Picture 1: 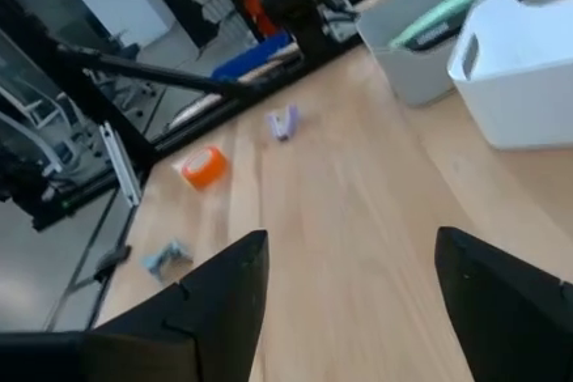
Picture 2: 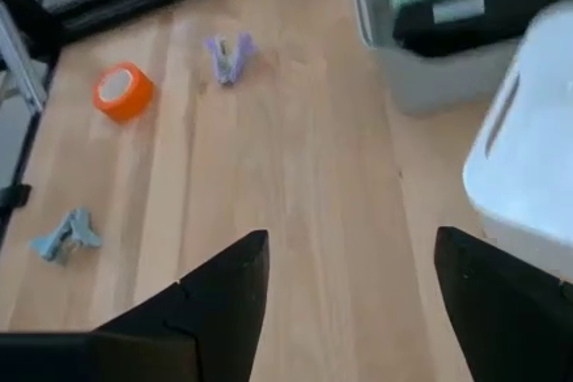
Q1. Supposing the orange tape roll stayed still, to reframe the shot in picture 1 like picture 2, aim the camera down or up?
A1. down

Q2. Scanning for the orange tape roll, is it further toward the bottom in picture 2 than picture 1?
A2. no

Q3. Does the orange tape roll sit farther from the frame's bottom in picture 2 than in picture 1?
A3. yes

